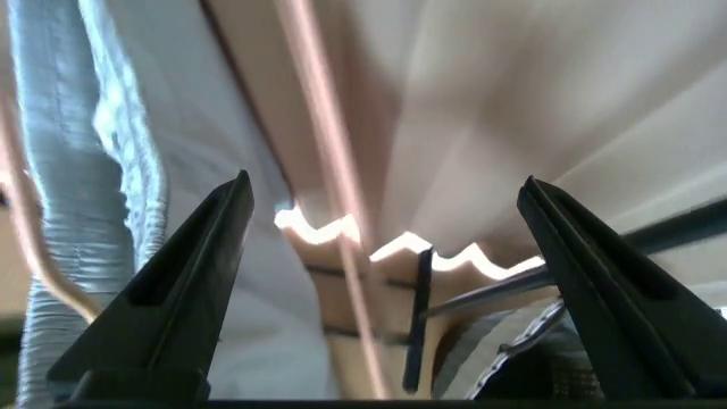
pixel (638, 100) z distance from camera:
37.9 centimetres
pixel (653, 88) / pixel (414, 314) distance:
81.3 centimetres
pixel (692, 66) distance from viewpoint:
32.5 centimetres
true distance pixel (534, 368) to pixel (692, 66):
86.4 centimetres
